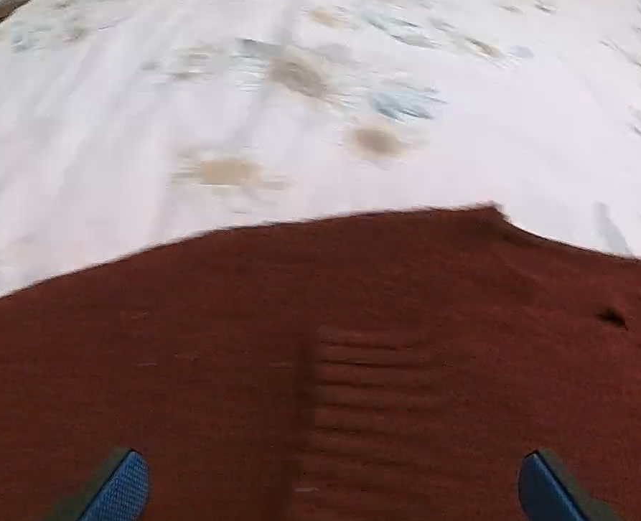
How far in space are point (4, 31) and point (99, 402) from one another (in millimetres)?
751

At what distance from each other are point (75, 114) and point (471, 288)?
1.209 ft

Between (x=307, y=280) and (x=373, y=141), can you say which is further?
(x=373, y=141)

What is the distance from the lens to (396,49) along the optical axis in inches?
19.02

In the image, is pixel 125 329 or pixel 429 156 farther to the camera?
pixel 429 156

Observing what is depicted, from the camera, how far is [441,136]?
35.9 centimetres

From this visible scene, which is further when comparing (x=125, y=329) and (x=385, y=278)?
(x=385, y=278)

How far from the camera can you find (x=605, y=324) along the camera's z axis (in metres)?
0.244

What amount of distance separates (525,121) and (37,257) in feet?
1.441

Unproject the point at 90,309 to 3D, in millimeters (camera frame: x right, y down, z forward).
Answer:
(-124, 23, 214)

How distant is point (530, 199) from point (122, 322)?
29.9cm

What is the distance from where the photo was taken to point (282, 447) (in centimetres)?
18.3

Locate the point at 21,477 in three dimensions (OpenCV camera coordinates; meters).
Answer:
(-0.143, 0.096, 0.155)

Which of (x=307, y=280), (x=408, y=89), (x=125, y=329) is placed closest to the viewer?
(x=125, y=329)

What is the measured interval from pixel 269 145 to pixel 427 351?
197mm

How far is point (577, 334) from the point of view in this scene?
0.236 meters

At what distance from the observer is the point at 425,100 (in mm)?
399

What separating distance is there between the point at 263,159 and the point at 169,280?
127 millimetres

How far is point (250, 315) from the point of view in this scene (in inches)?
8.74

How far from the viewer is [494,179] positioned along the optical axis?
0.328 metres

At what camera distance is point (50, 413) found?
0.177 metres

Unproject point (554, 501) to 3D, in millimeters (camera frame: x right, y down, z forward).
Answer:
(54, 53, 79)

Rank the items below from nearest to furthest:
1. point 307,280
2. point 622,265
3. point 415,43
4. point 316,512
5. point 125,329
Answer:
point 316,512 < point 125,329 < point 307,280 < point 622,265 < point 415,43
